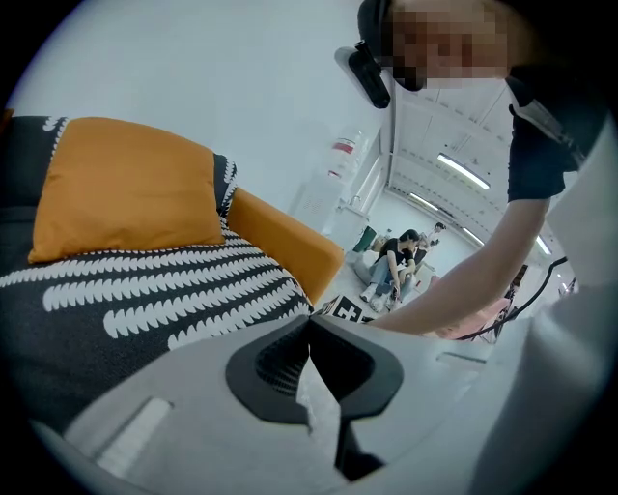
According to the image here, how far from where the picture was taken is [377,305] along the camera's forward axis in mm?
1350

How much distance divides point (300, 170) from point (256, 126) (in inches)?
20.41

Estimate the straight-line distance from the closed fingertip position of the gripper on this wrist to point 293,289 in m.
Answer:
0.320

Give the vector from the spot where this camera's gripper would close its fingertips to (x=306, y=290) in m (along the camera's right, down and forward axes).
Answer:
(-0.013, 0.096, 0.365)

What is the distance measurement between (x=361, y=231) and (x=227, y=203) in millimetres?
2075

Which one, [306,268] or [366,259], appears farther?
[366,259]

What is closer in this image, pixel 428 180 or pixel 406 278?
pixel 406 278

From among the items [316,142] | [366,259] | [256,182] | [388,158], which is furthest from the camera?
[388,158]

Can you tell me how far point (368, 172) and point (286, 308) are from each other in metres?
3.724

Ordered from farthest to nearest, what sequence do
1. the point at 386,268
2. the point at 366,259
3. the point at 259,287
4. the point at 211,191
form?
the point at 366,259
the point at 386,268
the point at 211,191
the point at 259,287

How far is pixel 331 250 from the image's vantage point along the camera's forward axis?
0.432m

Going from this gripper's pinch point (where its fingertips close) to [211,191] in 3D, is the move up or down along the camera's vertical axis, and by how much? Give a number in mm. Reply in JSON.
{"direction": "up", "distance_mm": 233}

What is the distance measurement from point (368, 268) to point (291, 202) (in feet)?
4.511

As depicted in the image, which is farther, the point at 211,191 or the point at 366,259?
the point at 366,259

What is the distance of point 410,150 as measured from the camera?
2.839m

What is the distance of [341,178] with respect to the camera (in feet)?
3.484

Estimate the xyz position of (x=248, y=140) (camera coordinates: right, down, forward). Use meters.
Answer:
(-0.306, -0.541, 0.627)

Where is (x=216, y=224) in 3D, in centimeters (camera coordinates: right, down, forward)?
(-28.8, -6.6, 41.6)

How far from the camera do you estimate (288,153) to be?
883mm

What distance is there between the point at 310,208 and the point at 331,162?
0.398 meters

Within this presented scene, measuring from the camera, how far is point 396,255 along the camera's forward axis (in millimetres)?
1594

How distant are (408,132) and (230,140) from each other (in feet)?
11.894

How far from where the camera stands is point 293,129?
31.13 inches

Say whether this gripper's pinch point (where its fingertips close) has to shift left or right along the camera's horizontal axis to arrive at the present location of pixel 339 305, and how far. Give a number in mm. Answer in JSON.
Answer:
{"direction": "right", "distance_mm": 54}

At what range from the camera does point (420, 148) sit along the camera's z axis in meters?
2.533

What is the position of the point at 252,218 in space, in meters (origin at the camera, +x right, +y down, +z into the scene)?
(-0.222, -0.107, 0.558)

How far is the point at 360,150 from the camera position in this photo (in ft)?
3.261
